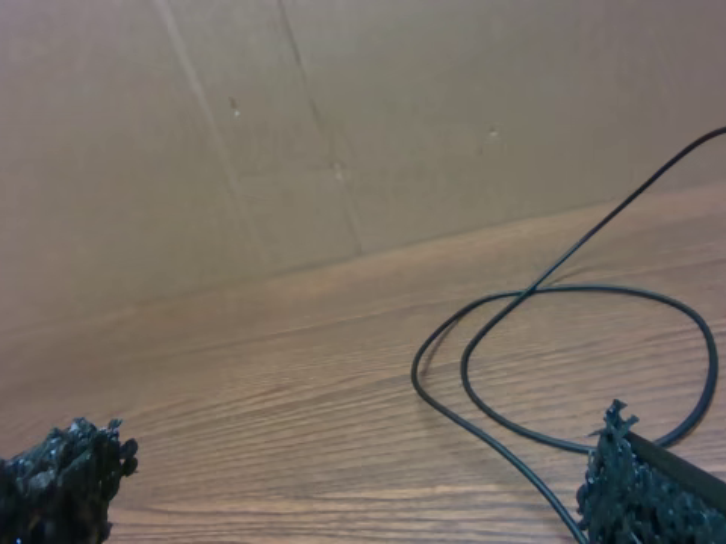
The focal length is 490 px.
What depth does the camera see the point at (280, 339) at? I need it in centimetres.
52.7

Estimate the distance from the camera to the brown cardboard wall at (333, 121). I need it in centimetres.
58.9

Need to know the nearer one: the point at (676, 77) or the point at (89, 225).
point at (676, 77)

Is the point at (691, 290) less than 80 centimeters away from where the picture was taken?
Yep.

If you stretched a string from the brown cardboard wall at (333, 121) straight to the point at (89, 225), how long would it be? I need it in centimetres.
40.4

